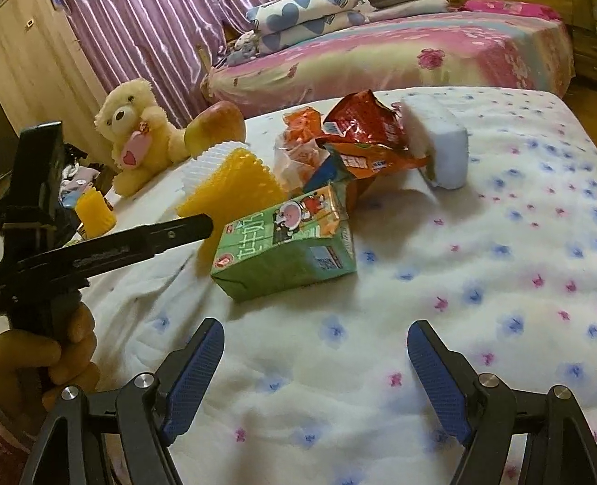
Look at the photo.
The carton at (289, 247) has a depth from the camera of 16 cm.
Weighing pixel (340, 439) against pixel (397, 190) for camera distance, the nearer is pixel (340, 439).
Pixel (524, 336) is at a depth of 10 cm.
From pixel (398, 357) to the carton at (289, 247) it is 8 cm.
The z-distance from the camera to pixel (342, 131) is 22 cm.
The distance from the camera to pixel (454, 305) is 13 cm.
